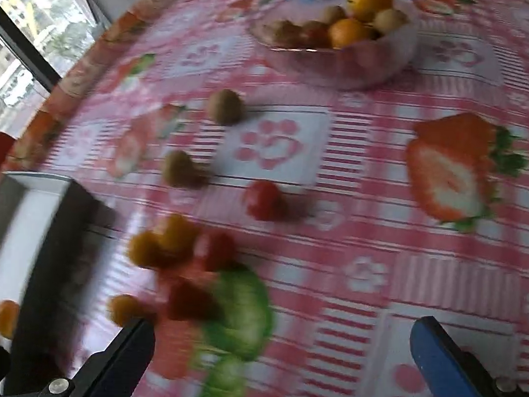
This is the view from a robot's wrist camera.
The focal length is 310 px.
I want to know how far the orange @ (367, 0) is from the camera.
6.8 inches

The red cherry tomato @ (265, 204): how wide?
0.9 inches

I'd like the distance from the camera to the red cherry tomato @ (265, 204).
6.2 inches

